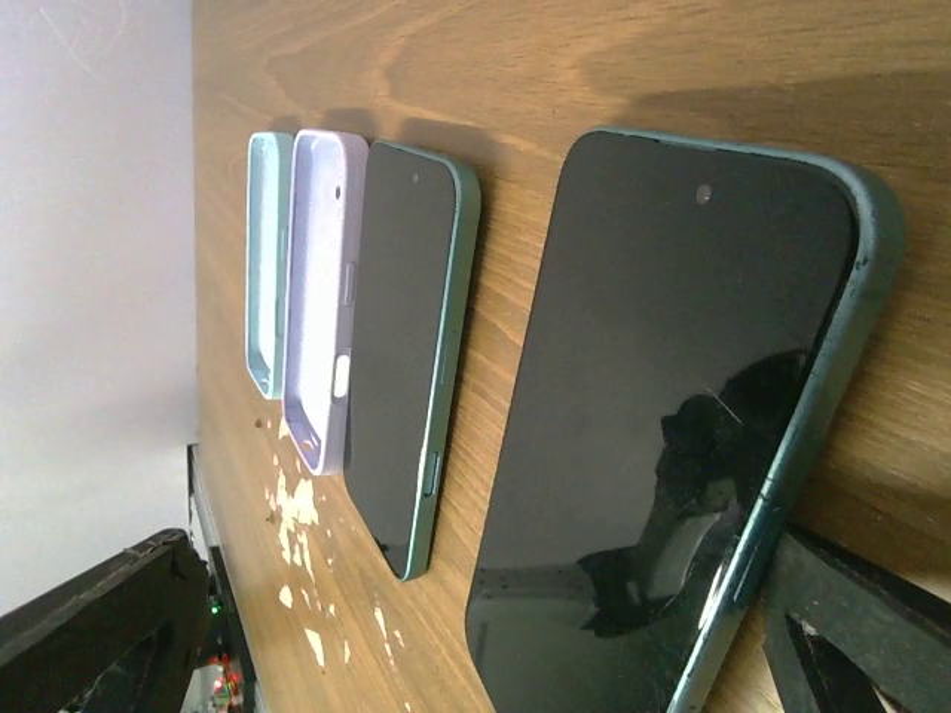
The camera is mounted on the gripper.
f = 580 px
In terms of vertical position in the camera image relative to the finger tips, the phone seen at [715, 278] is further up.
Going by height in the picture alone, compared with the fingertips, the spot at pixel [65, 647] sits lower.
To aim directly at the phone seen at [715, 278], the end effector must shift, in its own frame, up.
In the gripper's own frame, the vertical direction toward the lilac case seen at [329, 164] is up.
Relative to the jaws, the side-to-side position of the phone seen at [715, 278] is 3.8 cm right.
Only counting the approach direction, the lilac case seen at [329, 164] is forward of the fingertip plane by 19.8 cm.
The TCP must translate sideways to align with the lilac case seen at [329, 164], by 6.6 cm left.
